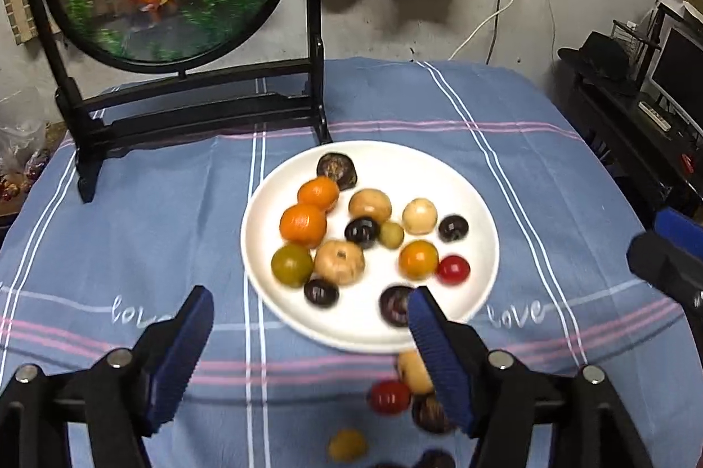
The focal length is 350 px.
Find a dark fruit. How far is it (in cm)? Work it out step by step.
Location: (323, 293)
Edges: (304, 285), (337, 300)
Span in the image = sqrt((337 - 304)^2 + (300 - 285)^2) = 36 px
Physical span: about 3.2 cm
Depth = focal length * physical span / span in the image = 350 * 3.2 / 36 = 31.1 cm
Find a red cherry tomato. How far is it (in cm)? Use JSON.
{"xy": [388, 397], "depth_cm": 22.8}
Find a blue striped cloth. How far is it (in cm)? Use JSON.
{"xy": [79, 278], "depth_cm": 32.1}
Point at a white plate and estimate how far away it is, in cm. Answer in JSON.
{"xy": [407, 174], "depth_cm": 39.7}
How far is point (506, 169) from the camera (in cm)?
40.3
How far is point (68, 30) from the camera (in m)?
0.311
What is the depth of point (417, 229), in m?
0.339
